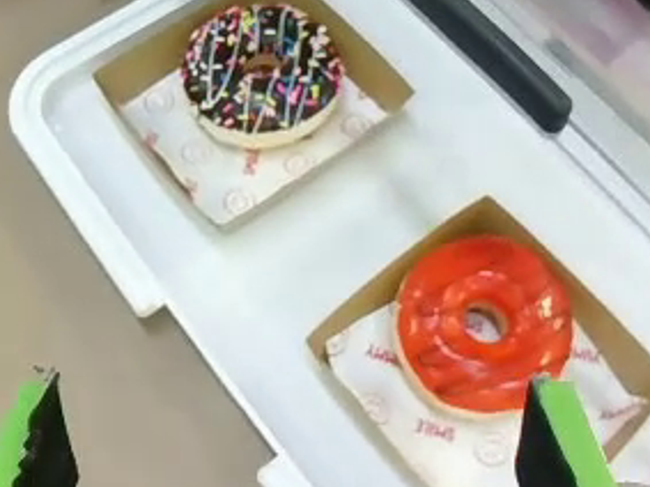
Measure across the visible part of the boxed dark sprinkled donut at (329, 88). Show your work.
True size ≈ 12.8 cm
Edge pixels: (194, 4), (313, 171)
Size in the image = √((313 − 194)² + (171 − 4)²) = 205 px
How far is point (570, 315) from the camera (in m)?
0.401
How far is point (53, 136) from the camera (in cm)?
47.2
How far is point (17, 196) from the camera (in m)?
0.479
